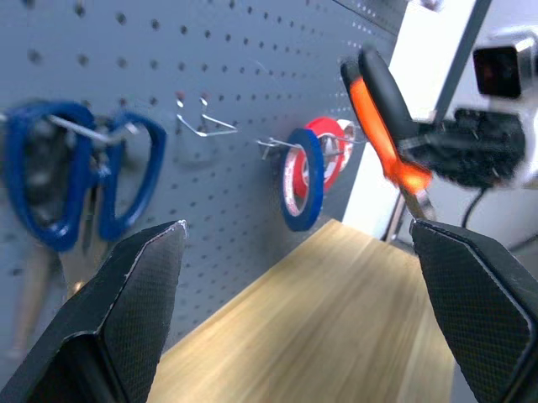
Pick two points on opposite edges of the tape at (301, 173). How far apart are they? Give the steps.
True size ≈ 11.3 cm
Opposite edges: (301, 128), (301, 231)
Size in pixels = 231 - 128 = 103 px
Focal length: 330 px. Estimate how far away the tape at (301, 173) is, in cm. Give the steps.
Depth = focal length · true size / size in pixels = 330 · 11.3 / 103 = 36.2 cm
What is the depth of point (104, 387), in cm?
6.0
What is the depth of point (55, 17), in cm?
16.1
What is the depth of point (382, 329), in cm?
46.1
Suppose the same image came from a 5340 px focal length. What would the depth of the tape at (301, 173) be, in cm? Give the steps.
Depth = focal length · true size / size in pixels = 5340 · 11.3 / 103 = 585.8 cm
